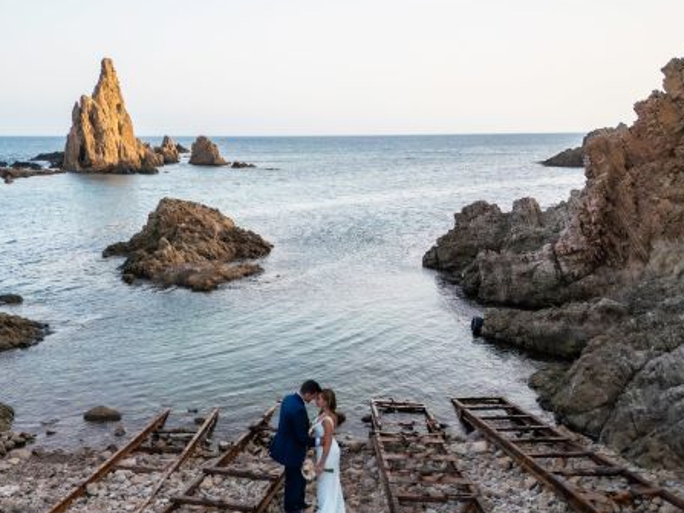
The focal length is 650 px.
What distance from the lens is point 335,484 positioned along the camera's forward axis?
9.74m

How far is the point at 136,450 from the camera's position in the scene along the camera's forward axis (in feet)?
44.4

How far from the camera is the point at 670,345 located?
575 inches

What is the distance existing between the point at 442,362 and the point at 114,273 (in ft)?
69.3

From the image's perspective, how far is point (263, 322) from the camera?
25185 mm

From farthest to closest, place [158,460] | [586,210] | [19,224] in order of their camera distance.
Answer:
[19,224]
[586,210]
[158,460]

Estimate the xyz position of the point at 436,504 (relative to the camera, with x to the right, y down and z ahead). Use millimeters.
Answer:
(1588, 4168, 10787)

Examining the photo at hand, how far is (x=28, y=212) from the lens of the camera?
203 ft

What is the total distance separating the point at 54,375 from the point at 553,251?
19306mm

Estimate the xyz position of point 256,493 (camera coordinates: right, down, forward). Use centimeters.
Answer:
(-149, 411, 1099)

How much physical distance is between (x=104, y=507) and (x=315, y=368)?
32.8 ft

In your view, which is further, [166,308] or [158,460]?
[166,308]

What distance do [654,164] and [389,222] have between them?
109 feet

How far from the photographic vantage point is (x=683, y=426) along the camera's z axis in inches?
476

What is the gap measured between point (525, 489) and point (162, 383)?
1110 cm

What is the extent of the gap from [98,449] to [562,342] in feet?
47.5

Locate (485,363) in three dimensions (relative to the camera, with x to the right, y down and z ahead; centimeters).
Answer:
(461, 346, 2095)

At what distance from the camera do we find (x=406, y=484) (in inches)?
455

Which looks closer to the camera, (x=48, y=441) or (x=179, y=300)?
(x=48, y=441)

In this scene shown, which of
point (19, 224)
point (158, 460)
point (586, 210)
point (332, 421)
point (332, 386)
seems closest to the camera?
point (332, 421)

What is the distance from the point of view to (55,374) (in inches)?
771

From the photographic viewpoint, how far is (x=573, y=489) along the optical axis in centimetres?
1050

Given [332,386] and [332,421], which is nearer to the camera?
[332,421]
